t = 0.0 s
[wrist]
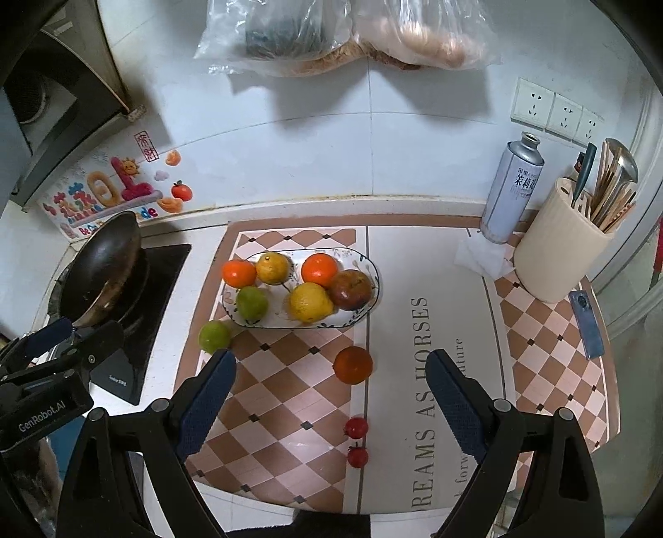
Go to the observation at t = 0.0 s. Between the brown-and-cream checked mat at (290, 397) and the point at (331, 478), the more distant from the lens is the brown-and-cream checked mat at (290, 397).
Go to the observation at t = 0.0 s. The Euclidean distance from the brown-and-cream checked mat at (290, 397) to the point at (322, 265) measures 21.7 cm.
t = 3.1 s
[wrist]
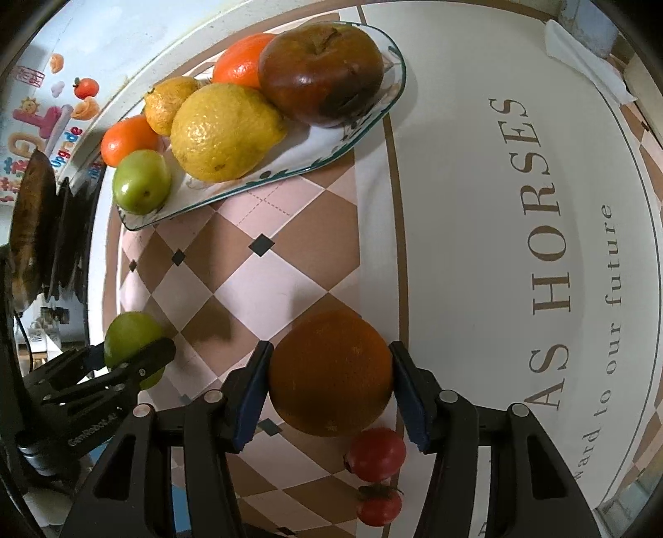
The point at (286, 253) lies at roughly 15.0 cm from the camera.
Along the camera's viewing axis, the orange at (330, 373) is 8.4 cm out.
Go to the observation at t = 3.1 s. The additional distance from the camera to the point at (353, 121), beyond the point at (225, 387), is 4.7 cm.
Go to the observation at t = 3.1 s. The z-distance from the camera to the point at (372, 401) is 8.4 cm.
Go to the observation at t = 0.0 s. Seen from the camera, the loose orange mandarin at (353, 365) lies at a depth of 32.6 cm.
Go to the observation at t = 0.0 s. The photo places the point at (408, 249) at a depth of 48.6 cm.
